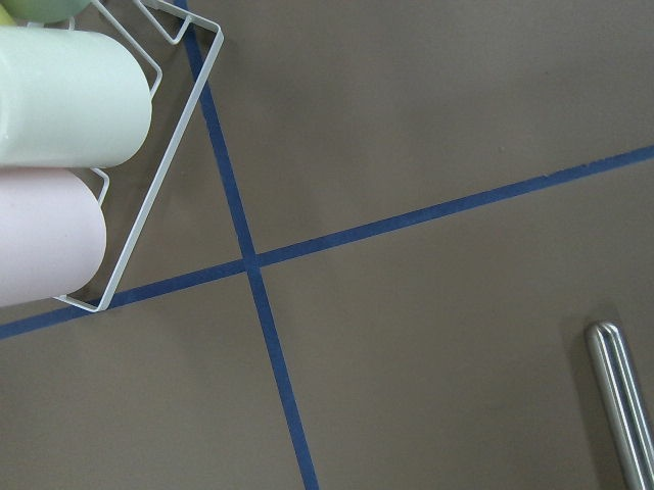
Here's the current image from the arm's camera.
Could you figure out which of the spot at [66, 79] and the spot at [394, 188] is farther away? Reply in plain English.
Looks like the spot at [394, 188].
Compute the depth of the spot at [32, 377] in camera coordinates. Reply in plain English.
Around 34.3 cm.
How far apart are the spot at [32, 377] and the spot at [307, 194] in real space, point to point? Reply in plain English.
Around 24.0 cm, point to point.
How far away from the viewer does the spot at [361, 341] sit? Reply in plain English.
The depth is 35.2 cm.
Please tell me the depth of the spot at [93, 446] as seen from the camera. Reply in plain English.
Close to 34.1 cm.
